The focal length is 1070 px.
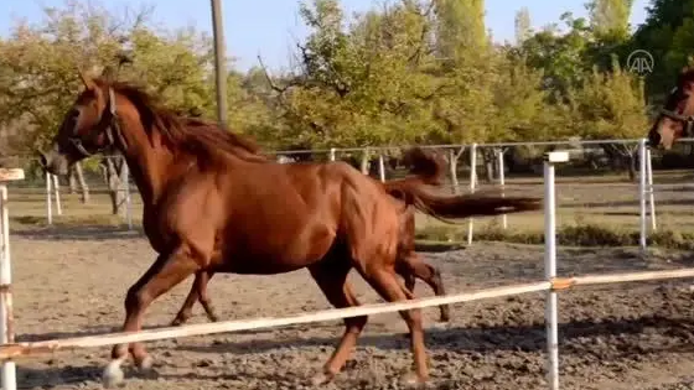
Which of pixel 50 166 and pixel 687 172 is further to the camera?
pixel 687 172

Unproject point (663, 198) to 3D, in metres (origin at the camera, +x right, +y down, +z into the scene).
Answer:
(8.41, 0.10, 28.42)

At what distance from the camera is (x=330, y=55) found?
23.0m

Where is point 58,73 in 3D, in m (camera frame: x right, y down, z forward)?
(-7.08, -2.98, 26.40)

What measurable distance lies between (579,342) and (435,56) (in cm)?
2224

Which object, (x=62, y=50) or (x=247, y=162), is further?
(x=62, y=50)

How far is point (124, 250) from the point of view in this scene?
62.4 feet

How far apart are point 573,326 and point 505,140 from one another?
98.9 ft

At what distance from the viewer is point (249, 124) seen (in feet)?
91.7

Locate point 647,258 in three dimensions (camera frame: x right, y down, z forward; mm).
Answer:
(4078, 858, 14511)

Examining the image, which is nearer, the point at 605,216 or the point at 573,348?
the point at 573,348

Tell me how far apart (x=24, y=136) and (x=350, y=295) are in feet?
76.6

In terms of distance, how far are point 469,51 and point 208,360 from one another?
26.2 metres

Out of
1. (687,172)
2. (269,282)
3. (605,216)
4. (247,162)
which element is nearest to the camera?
(247,162)

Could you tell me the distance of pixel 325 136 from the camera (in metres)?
22.9

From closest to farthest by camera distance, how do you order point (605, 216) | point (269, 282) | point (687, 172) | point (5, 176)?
point (5, 176)
point (269, 282)
point (605, 216)
point (687, 172)

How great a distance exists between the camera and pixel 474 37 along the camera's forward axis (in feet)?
184

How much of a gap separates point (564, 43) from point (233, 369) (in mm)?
62643

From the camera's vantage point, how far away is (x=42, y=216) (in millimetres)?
30303

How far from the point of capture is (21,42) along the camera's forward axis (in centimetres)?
2707

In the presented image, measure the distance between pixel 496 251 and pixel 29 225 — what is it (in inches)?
590

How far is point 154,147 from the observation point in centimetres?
785

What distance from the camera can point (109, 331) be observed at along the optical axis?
974cm
